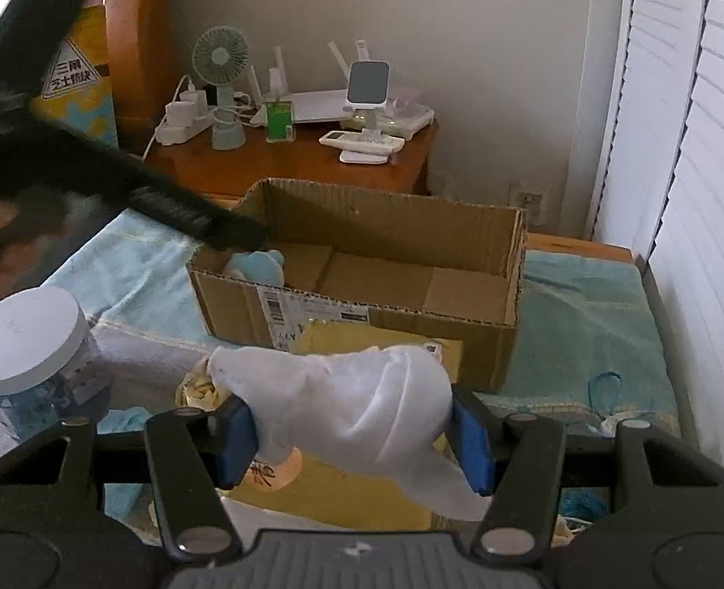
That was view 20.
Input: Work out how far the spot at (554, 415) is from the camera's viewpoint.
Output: Close to 12.3 inches.
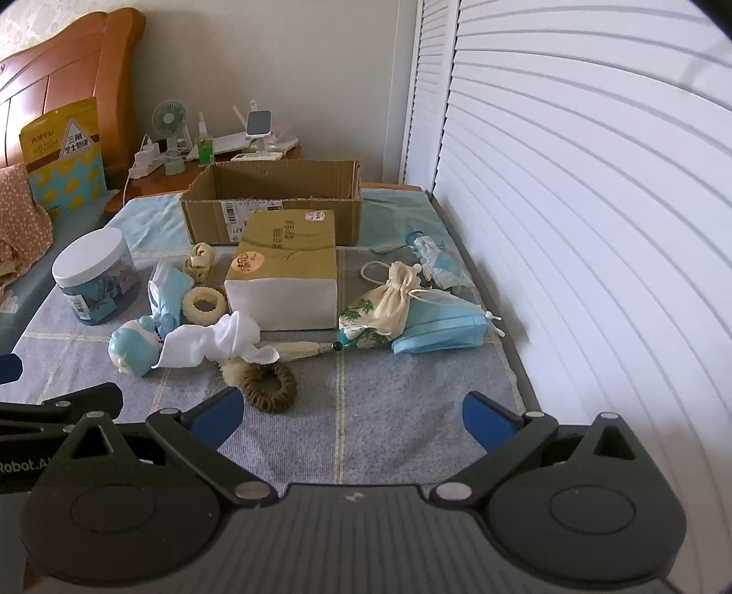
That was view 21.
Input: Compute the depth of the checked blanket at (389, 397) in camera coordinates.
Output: It's roughly 10.2 inches from the lens.
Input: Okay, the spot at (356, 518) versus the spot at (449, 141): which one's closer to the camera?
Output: The spot at (356, 518) is nearer.
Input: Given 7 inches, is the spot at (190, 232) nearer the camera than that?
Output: no
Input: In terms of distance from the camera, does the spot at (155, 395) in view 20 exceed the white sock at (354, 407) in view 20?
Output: yes
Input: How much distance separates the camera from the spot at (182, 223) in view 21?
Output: Estimated at 18.2 inches.
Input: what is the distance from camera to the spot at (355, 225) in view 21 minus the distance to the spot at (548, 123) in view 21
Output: 6.6 inches farther.
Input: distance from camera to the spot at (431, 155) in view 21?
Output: Close to 22.6 inches.
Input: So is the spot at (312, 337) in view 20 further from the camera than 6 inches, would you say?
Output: yes
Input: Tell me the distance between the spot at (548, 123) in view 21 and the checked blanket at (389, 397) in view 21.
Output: approx 10.9 inches
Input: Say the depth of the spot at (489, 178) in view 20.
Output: 40.3 inches, roughly.
